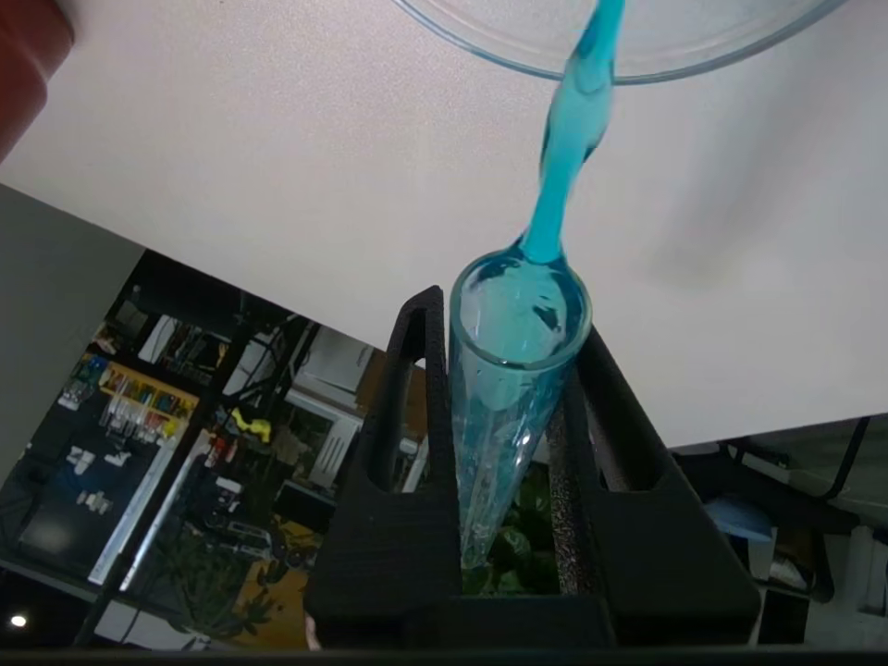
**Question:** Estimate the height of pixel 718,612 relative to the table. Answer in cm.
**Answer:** 11.7

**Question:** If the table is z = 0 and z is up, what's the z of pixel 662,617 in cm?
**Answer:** 12.0

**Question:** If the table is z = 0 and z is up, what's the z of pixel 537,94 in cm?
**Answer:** 0.0

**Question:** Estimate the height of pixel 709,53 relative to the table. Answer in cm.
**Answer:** 4.1

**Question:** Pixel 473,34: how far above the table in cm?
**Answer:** 4.0

